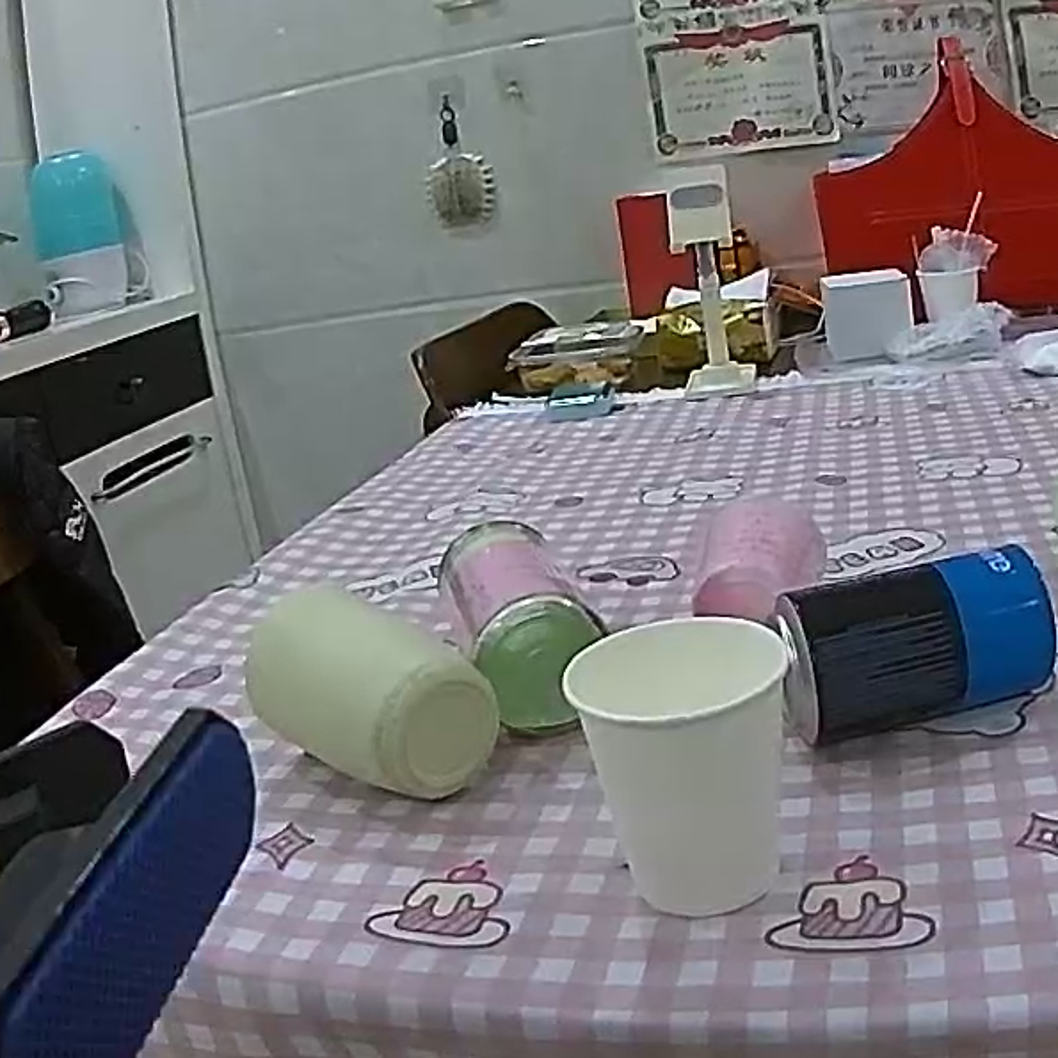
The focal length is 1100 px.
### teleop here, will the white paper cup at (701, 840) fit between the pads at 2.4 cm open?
Nope

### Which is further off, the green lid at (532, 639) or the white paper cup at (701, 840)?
The green lid

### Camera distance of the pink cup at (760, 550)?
542 mm

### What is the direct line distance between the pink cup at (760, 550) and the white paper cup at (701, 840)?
219 mm

